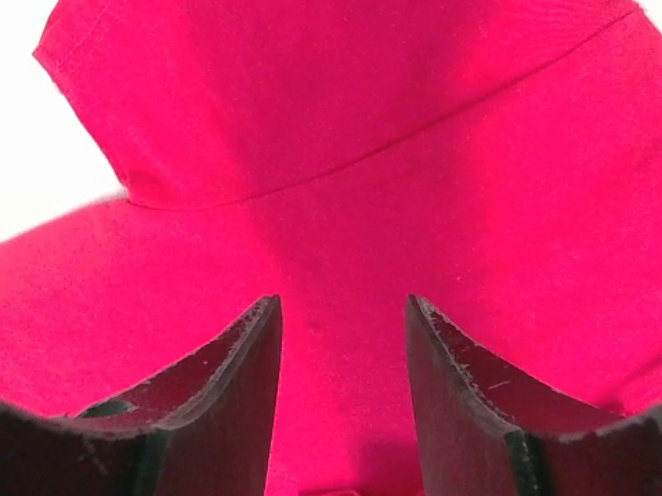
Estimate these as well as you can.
pixel (x=6, y=28) depth value ... 10.9 inches
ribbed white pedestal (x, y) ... no ribbed white pedestal in view
red cloth in frame ... yes
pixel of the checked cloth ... not in the image
pixel (x=304, y=409) camera depth ... 10.5 inches
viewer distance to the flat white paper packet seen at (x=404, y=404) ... no flat white paper packet visible
